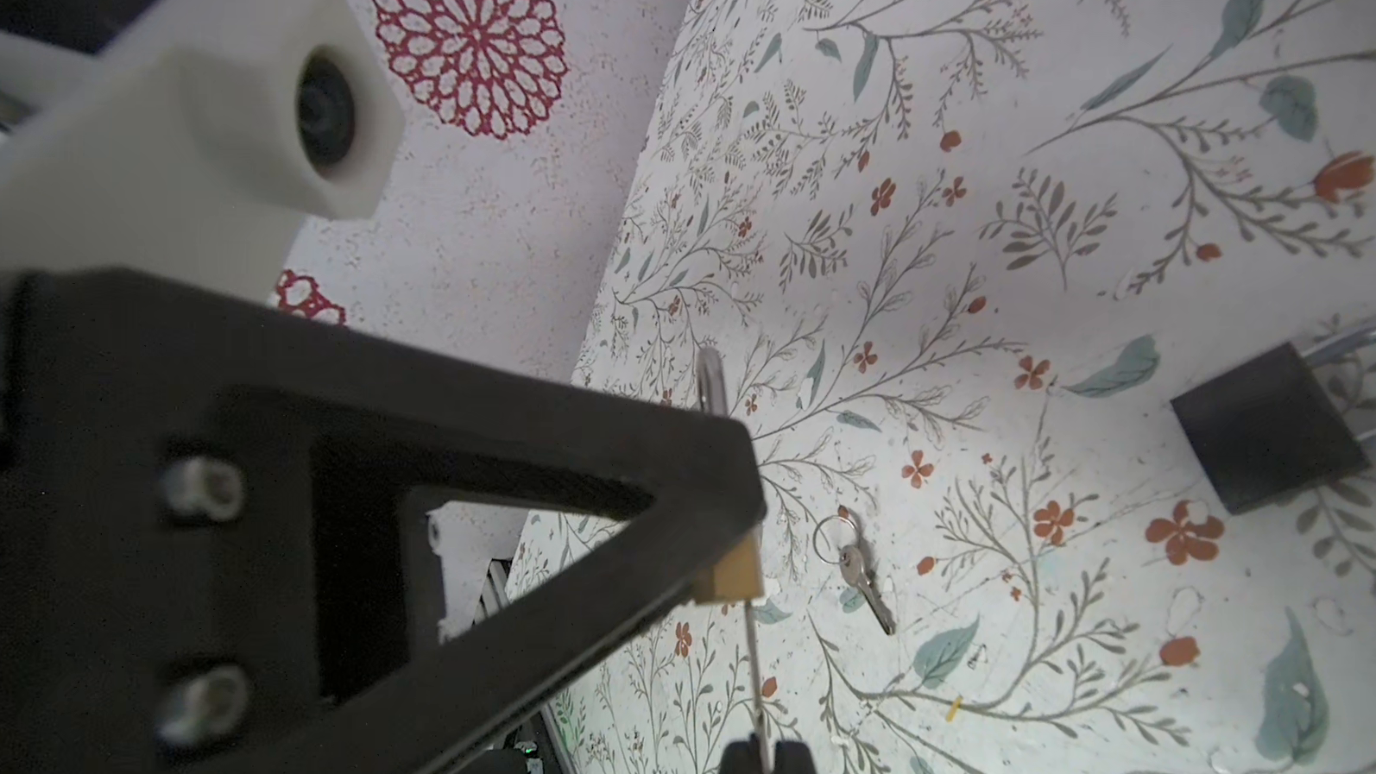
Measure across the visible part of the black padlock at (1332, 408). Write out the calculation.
Physical span ≈ 3.1 cm
Opposite edges: (1307, 351), (1360, 471)
Span in pixels = √((1360 - 1307)² + (471 - 351)²) = 131 px
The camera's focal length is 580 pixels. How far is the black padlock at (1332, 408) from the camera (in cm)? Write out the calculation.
Depth = focal length × physical span / span in pixels = 580 × 3.1 / 131 = 13.7 cm
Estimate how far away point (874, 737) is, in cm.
22.0
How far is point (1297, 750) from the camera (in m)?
0.13
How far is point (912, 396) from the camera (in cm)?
24.4
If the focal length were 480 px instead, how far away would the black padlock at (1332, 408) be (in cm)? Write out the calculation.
Depth = focal length × physical span / span in pixels = 480 × 3.1 / 131 = 11.4 cm
